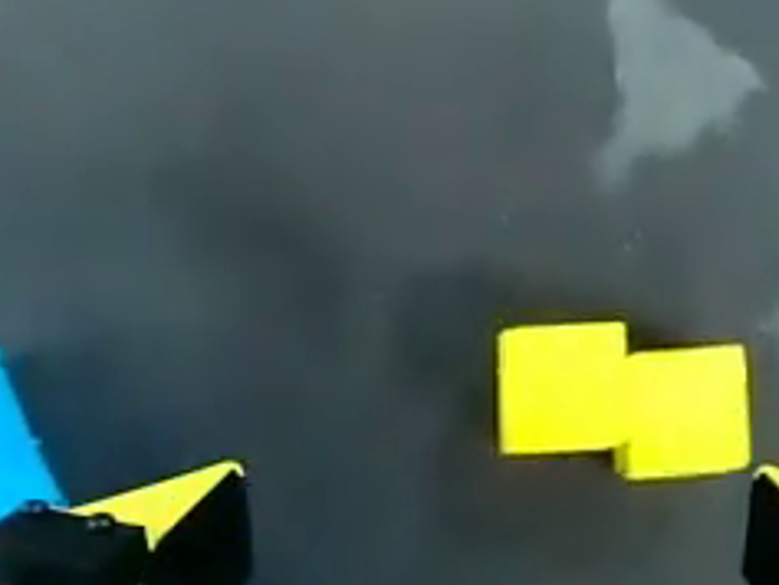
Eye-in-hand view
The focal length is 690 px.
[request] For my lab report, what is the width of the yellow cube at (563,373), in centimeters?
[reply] ~3.0 cm
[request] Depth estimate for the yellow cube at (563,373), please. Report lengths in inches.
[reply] ~6.5 in
